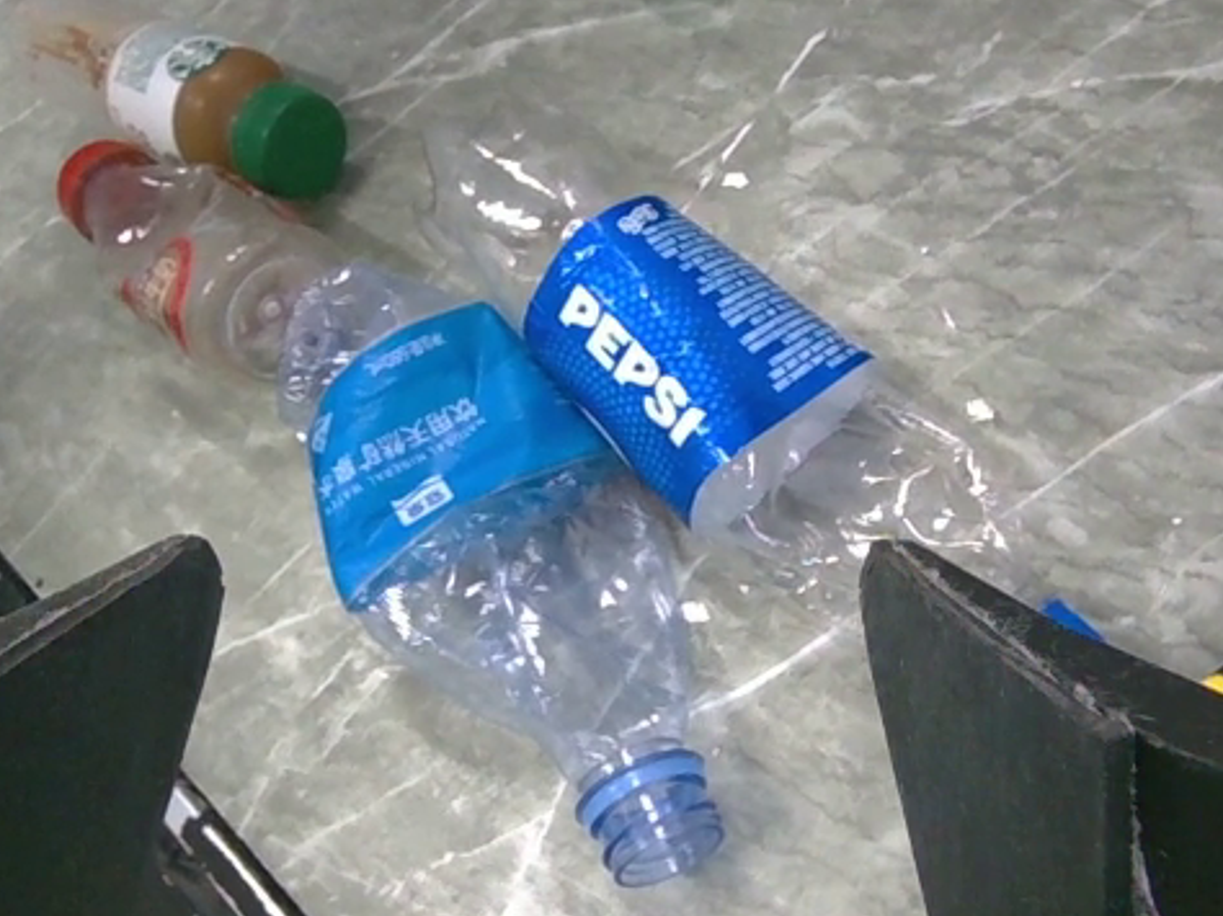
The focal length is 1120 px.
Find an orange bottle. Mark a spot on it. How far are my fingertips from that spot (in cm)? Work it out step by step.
Where the fingertips would meet: pixel (539, 564), depth ≈ 14.9 cm
Orange bottle: pixel (210, 104), depth ≈ 39.9 cm
Forward = object depth - fingertip depth = 39.9 - 14.9 = 25.0 cm
Right of the fingertips ≈ -12.8 cm
Down from the fingertips ≈ -13.3 cm
Distance = √(forward² + right² + down²) = √(25.0² + (-12.8)² + (-13.3)²) = 31.1 cm
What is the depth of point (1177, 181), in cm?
30.8
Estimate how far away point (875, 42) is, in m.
0.364
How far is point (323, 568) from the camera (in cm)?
35.8
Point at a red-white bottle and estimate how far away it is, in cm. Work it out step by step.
Position in the image: (210, 254)
Edges: (140, 316), (228, 176)
Size in the image = √((228 - 140)² + (316 - 176)²) = 165 px
Real size ≈ 5.6 cm
Distance = focal length × real size / size in the image = 1120 × 5.6 / 165 = 38.0 cm
